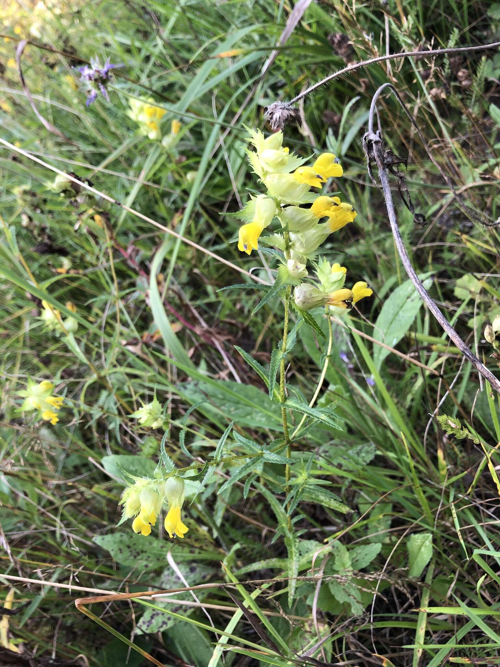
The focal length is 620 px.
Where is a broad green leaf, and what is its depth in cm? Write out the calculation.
Location: (150, 550)
Opposite edges: (96, 544), (220, 556)
Span in pixels = √((220 - 96)² + (556 - 544)²) = 125 px
Real span ≈ 6.8 cm
Distance from the camera = focal length · real span / span in pixels = 620 · 6.8 / 125 = 33.7 cm
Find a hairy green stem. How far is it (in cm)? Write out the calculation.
Location: (283, 369)
Opposite edges: (285, 231), (289, 527)
Span in pixels = √((289 - 285)² + (527 - 231)²) = 296 px
Real span ≈ 10.6 cm
Distance from the camera = focal length · real span / span in pixels = 620 · 10.6 / 296 = 22.2 cm
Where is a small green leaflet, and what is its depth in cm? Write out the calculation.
Location: (312, 413)
Opposite edges: (285, 401), (341, 429)
Span in pixels = √((341 - 285)² + (429 - 401)²) = 63 px
Real span ≈ 2.4 cm
Distance from the camera = focal length · real span / span in pixels = 620 · 2.4 / 63 = 23.6 cm
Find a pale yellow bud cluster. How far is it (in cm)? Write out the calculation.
Location: (299, 220)
Opposite edges: (258, 130), (335, 311)
Span in pixels = √((335 - 258)² + (311 - 130)²) = 197 px
Real span ≈ 6.9 cm
Distance from the camera = focal length · real span / span in pixels = 620 · 6.9 / 197 = 21.7 cm
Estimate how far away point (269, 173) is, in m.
0.209
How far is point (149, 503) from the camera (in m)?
0.228
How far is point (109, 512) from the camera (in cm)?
38.5
